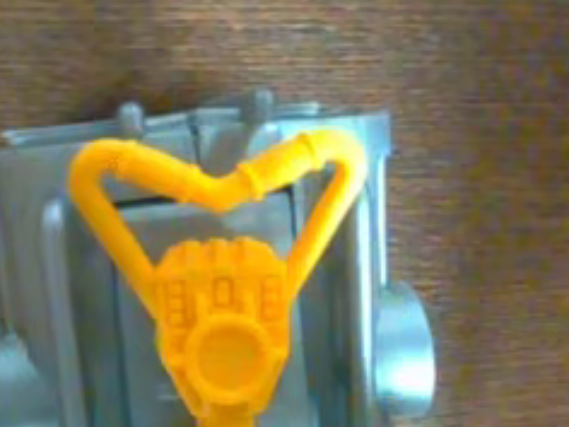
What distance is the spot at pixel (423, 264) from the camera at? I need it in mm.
The z-distance from the camera to the spot at pixel (423, 264) is 155 mm.
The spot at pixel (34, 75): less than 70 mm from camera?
no
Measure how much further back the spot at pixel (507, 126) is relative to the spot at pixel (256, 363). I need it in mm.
From the camera, the spot at pixel (507, 126) is more distant than the spot at pixel (256, 363) by 89 mm.
